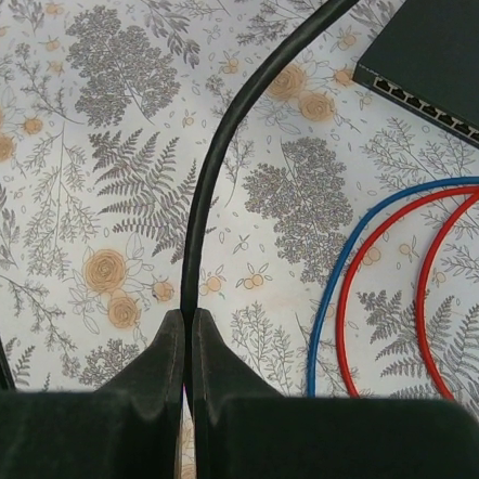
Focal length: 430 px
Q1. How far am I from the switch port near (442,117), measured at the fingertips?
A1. approx 31.4 centimeters

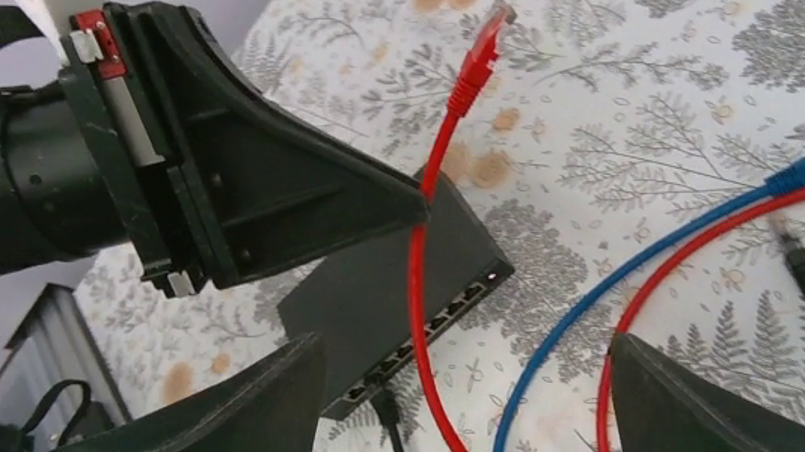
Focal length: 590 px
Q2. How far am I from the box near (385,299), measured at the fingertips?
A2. approx 24.2 centimeters

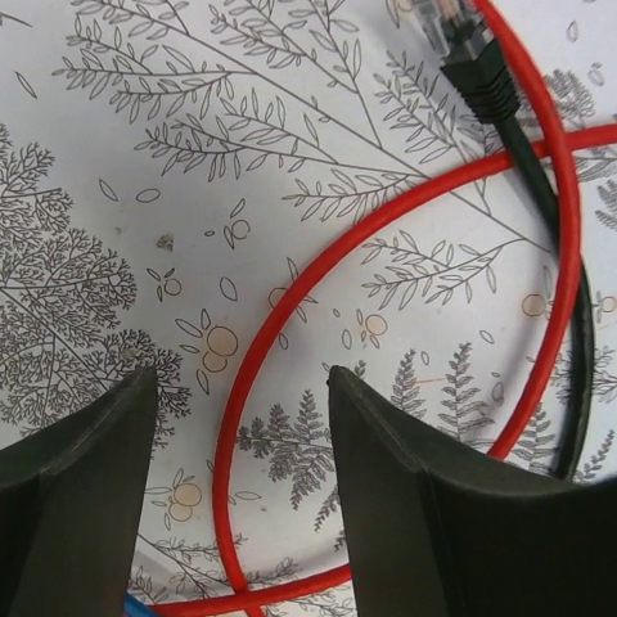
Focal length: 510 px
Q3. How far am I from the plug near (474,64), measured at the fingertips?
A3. approx 10.5 centimeters

